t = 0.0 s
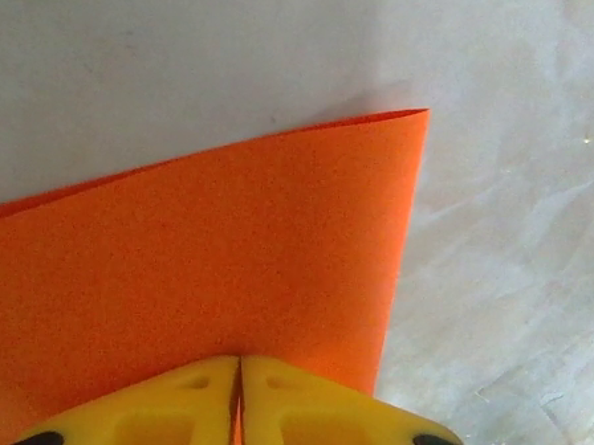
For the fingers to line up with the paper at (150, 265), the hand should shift 12 mm to the left.
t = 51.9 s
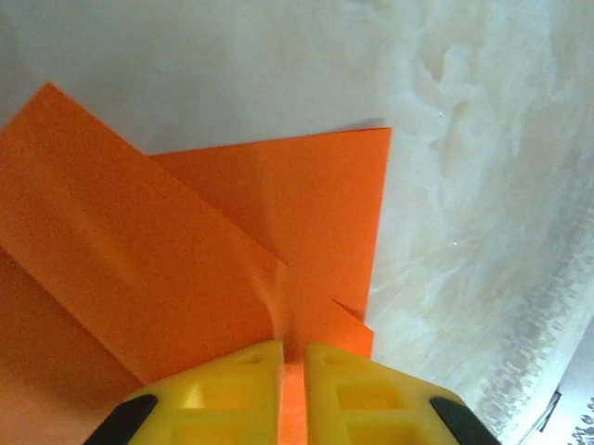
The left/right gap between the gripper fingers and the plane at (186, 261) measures 20 mm to the left.
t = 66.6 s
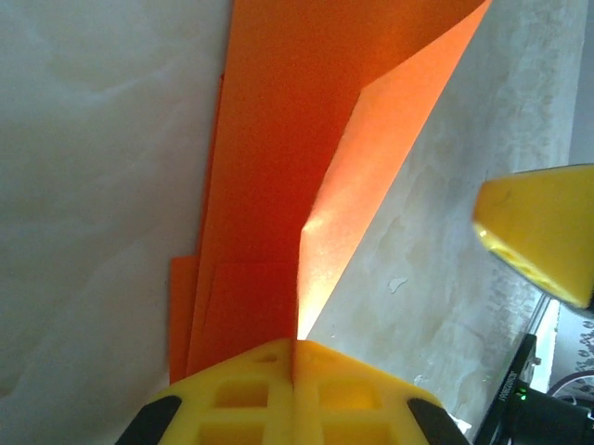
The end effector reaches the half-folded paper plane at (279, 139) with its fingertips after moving 4 mm to the left, 53 mm up and 16 mm forward.
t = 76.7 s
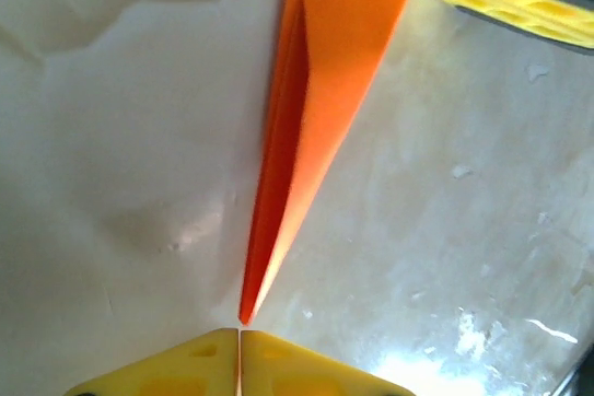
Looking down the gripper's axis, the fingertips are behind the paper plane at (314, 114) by 24 mm.
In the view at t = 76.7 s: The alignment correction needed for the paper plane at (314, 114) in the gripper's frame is 16 mm to the right and 46 mm up.
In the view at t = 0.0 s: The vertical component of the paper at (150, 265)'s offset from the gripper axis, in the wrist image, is 31 mm up.
